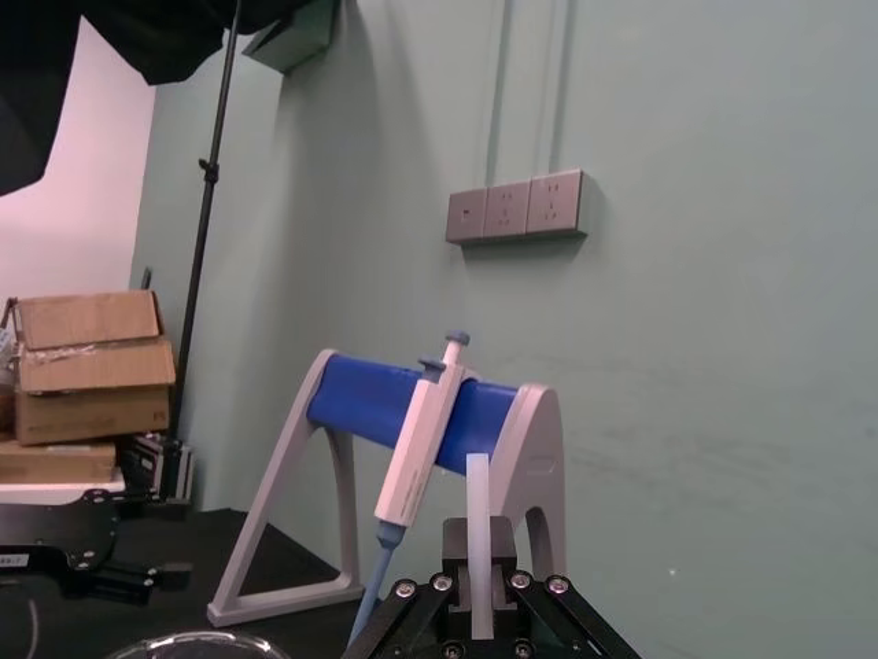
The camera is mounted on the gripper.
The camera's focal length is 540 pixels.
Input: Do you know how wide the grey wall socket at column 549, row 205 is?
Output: Maybe 9.3 cm.
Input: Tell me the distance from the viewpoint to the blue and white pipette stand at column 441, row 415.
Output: The blue and white pipette stand at column 441, row 415 sits about 38.9 cm away.
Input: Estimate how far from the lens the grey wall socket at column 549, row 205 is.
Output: About 80.3 cm.
